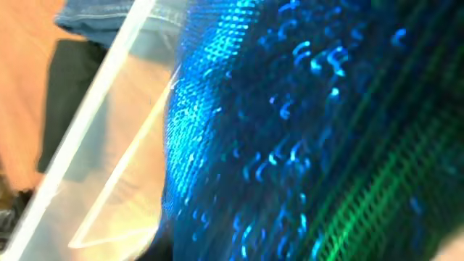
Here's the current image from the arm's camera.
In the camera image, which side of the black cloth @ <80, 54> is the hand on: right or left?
right
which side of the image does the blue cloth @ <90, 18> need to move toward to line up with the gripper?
right
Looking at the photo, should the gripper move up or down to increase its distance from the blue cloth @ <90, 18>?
down
